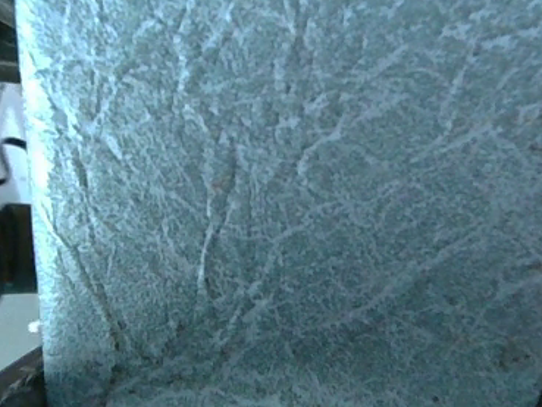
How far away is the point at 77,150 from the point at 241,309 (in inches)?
1.06

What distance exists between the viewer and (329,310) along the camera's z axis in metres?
0.07

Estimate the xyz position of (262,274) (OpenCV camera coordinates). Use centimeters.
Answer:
(-0.1, 0.8, 6.9)

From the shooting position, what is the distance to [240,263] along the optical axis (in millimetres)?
69

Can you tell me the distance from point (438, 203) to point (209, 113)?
2.8 centimetres

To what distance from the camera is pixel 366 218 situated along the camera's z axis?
2.60 inches

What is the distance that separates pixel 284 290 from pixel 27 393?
3.9cm

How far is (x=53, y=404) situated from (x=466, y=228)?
57 millimetres

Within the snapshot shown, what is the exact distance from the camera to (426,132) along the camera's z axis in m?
0.06

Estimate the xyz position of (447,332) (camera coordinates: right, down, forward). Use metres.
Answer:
(0.022, 0.016, 0.071)

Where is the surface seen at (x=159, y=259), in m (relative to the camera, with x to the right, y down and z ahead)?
(-0.013, 0.007, 0.069)

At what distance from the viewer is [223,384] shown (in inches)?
2.94

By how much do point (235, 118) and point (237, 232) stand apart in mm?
14

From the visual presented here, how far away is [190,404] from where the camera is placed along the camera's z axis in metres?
0.08

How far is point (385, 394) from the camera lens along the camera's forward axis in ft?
0.24

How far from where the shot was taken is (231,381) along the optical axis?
0.245 ft

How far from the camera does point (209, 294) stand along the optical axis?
0.07 m
